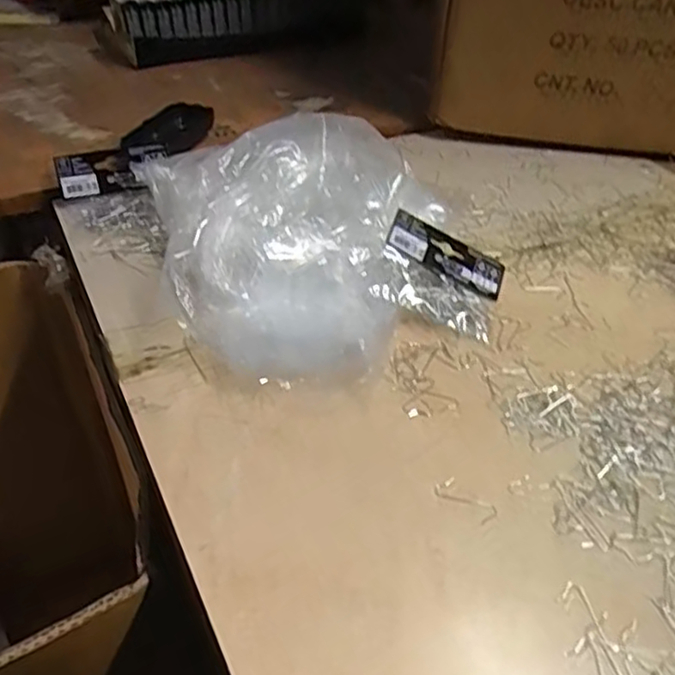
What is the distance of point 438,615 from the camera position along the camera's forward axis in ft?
1.067

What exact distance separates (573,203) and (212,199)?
0.357 meters

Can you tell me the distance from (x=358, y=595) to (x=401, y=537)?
0.134ft

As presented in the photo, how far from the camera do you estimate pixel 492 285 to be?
0.529 meters

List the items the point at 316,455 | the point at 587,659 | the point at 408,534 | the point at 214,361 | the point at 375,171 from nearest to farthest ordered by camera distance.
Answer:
the point at 587,659
the point at 408,534
the point at 316,455
the point at 214,361
the point at 375,171

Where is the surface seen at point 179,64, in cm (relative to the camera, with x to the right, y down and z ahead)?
(-19.3, -33.4, 82.4)

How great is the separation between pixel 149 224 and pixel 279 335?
0.185 meters

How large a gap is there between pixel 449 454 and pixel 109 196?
387 mm

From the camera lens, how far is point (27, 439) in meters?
0.694

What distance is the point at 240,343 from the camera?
466 millimetres

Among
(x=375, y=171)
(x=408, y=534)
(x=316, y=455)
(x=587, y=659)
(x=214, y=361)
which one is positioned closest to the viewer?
(x=587, y=659)

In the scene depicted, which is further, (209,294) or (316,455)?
(209,294)

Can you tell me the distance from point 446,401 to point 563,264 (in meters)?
0.201

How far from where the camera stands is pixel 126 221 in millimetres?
577

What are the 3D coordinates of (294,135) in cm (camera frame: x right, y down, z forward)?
(-3.5, -16.1, 53.7)

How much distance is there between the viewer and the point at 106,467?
74.2cm

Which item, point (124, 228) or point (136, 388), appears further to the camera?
point (124, 228)

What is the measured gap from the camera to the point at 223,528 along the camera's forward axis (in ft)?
1.189

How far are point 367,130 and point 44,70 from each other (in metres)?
0.446

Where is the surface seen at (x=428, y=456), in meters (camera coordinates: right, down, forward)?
(0.055, 0.071, 0.403)

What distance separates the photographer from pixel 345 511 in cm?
36.9

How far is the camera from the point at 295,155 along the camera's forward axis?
1.737 feet

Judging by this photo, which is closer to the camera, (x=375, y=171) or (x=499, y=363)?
(x=499, y=363)
